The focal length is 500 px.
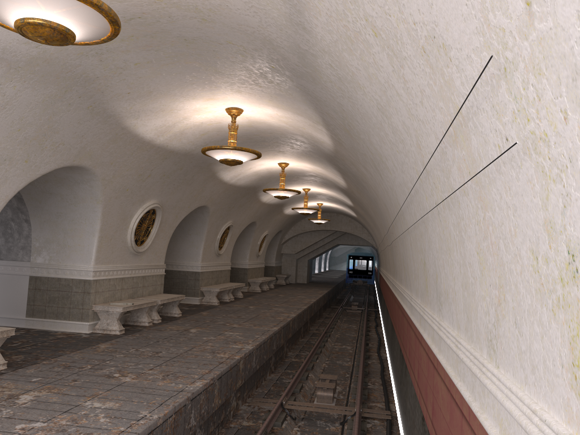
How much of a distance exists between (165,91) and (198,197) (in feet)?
19.2

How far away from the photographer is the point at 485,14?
134 cm

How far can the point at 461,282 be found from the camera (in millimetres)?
2637

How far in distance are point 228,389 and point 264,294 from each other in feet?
42.4

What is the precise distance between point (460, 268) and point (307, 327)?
51.0 feet

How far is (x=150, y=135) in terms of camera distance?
867cm

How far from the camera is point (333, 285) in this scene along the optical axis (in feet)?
96.0

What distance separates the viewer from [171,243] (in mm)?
15400

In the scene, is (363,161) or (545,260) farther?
(363,161)

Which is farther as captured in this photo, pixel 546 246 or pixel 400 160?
pixel 400 160

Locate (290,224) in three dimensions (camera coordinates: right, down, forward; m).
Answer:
(0.01, 0.37, 26.39)

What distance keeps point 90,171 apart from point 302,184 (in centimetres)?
936

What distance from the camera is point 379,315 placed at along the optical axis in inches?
946

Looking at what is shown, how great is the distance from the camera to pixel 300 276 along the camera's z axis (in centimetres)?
2979

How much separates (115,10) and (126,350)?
510cm

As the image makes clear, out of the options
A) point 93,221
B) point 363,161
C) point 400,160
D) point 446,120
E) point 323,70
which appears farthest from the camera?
point 93,221

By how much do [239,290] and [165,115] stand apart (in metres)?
10.8

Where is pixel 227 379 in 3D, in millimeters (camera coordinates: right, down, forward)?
(-886, 2317, 7173)

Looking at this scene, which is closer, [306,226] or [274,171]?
[274,171]

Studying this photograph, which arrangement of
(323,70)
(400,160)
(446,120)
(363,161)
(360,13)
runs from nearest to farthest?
(446,120)
(360,13)
(400,160)
(323,70)
(363,161)

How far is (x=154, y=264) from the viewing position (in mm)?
11928

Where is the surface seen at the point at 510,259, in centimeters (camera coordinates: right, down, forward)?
(73, 14, 166)

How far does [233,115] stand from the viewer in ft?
27.5
